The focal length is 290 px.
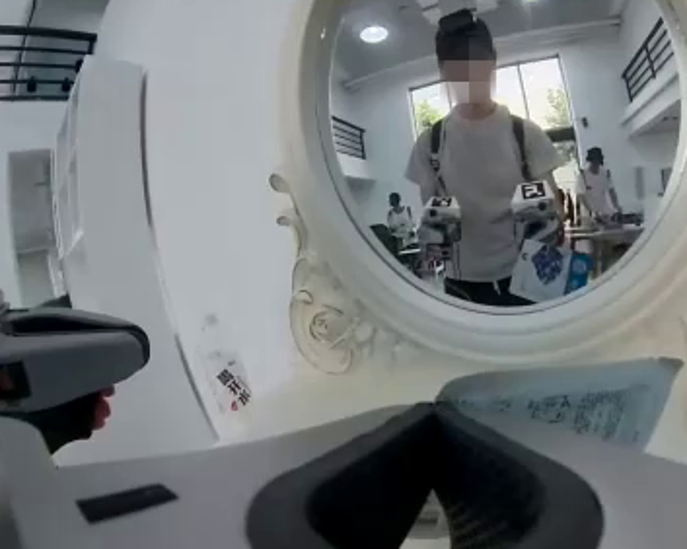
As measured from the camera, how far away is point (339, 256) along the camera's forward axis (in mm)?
383

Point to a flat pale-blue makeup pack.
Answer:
[582, 405]

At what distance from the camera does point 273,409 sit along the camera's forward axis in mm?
420

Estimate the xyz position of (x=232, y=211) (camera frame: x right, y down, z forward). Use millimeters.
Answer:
(-188, -103, 502)

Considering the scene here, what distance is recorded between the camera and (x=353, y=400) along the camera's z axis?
0.390 metres

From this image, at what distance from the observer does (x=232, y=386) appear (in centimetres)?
49.0

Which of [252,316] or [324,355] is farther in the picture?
[252,316]

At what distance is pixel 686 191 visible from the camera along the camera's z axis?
0.462 ft

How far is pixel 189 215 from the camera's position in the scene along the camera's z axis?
562 mm

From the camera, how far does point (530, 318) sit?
10.59 inches

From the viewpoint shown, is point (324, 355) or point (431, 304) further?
point (324, 355)

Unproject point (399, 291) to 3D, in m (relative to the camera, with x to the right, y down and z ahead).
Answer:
(0.066, 0.020, 0.348)

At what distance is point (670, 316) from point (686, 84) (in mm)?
243

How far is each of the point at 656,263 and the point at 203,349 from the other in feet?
2.032

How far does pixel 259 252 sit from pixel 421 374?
30.7 cm

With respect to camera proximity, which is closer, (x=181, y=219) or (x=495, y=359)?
(x=495, y=359)

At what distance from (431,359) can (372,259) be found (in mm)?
145

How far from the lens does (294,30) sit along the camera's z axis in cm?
35.4
